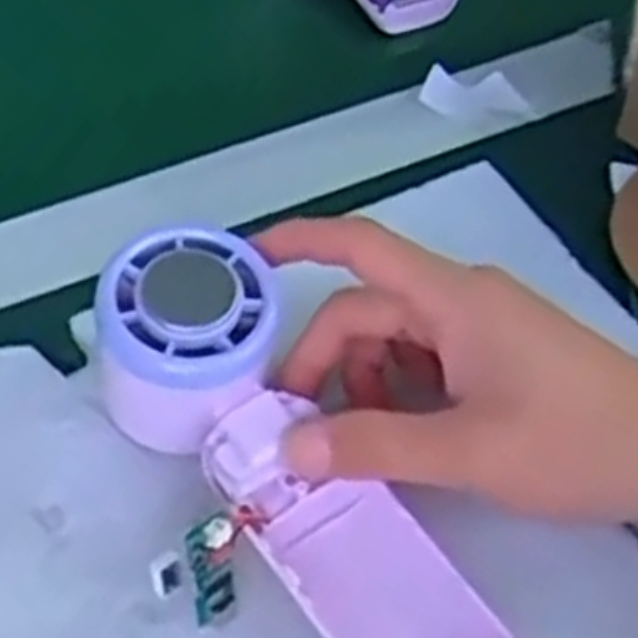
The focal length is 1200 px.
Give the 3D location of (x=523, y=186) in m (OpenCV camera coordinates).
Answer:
(0.077, -0.051, 0.470)

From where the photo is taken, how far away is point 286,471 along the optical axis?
36.8 centimetres

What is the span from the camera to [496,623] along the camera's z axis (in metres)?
0.352

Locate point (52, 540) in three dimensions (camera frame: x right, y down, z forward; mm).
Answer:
(-82, 68, 371)

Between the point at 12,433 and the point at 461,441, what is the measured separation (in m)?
0.145

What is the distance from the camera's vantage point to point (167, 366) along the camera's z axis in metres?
0.352

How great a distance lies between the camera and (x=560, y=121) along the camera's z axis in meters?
0.516

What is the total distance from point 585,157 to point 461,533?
198 mm

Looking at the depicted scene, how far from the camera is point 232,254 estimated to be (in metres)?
0.378

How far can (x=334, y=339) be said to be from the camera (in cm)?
39.4

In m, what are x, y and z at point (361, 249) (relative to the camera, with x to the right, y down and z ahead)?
(0.013, -0.021, 0.368)

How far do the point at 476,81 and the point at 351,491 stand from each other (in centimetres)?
23.0

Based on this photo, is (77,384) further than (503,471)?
Yes

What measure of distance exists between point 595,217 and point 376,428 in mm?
162

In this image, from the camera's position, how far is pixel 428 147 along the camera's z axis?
503mm

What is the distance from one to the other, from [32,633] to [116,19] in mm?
398

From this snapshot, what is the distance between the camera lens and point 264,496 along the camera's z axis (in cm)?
36.8

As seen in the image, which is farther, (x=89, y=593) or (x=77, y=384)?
(x=77, y=384)

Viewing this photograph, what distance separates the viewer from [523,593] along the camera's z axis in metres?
0.362

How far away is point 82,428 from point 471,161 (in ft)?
0.617
